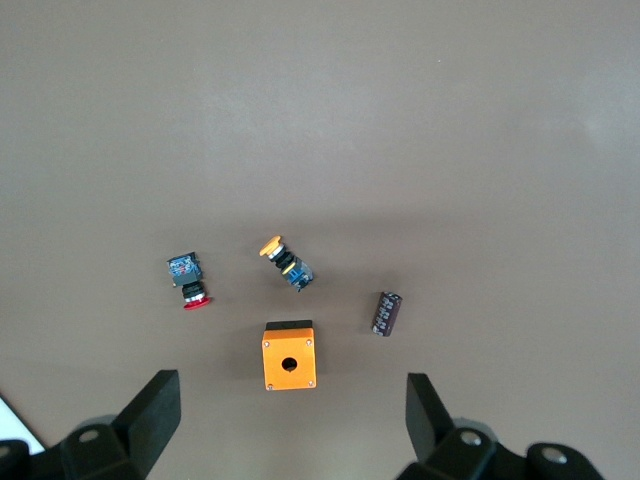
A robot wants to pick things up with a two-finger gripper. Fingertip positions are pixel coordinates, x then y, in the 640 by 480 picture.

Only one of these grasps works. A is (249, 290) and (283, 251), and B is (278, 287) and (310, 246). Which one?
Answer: B

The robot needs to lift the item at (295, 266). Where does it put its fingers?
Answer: [[275, 272], [301, 249]]

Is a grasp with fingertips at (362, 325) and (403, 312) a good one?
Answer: Yes

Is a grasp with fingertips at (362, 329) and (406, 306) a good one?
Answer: Yes

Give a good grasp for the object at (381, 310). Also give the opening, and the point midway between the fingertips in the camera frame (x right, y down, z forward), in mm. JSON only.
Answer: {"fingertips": [[370, 307], [399, 315]], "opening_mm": 47, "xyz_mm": [95, 106, 588]}

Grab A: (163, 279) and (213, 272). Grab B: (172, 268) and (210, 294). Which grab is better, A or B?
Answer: A

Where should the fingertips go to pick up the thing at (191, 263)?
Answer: [[170, 284], [209, 273]]

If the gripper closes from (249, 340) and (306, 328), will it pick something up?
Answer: No

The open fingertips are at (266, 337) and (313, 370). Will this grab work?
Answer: No

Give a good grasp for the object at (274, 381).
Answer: [[259, 355], [321, 351]]

